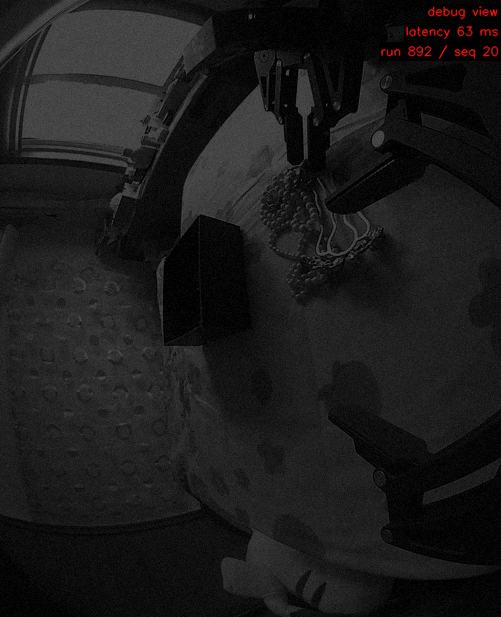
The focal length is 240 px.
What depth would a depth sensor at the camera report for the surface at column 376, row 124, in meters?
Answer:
0.139 meters
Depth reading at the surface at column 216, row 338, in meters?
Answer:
0.281 meters
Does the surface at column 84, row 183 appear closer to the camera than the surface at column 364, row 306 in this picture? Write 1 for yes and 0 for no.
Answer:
0
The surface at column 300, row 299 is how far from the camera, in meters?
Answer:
0.200 meters
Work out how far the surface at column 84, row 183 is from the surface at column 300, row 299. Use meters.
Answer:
2.325 meters
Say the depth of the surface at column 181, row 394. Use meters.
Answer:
1.099 meters
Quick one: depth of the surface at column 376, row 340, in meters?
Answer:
0.144 meters
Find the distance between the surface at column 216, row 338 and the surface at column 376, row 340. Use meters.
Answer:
0.190 meters
